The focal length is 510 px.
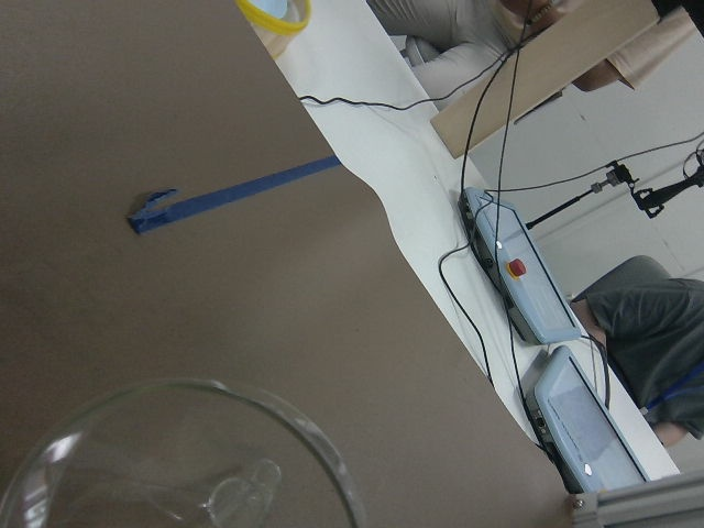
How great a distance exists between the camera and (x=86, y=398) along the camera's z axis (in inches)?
8.01

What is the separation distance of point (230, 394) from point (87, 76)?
0.19 meters

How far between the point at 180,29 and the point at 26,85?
0.14m

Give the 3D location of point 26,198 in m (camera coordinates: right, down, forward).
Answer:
(-0.143, -0.030, 0.225)

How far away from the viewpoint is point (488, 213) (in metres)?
0.87

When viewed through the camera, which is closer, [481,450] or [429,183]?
[481,450]

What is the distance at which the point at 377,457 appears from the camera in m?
0.31

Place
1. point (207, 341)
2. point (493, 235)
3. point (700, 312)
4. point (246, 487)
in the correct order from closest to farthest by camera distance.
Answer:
point (246, 487) → point (207, 341) → point (493, 235) → point (700, 312)

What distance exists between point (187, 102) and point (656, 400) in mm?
1522

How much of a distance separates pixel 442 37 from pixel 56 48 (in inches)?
49.16

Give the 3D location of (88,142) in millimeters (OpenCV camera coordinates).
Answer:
(-136, -64, 263)

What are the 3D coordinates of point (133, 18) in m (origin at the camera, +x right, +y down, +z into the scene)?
(-0.143, -0.163, 0.334)

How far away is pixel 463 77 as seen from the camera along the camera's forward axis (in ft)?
3.96

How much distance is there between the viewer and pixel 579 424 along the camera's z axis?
0.76 m

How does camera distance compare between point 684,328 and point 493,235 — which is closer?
point 493,235

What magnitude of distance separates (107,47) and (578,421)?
75.3 centimetres

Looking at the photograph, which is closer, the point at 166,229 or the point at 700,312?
the point at 166,229

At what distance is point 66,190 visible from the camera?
241 mm

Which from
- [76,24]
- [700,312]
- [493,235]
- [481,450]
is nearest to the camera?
[76,24]

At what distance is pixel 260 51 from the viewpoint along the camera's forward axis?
43.2 cm

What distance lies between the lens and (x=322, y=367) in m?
0.31

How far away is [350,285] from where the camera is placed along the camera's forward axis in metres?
0.37

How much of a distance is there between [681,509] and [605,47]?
729 millimetres
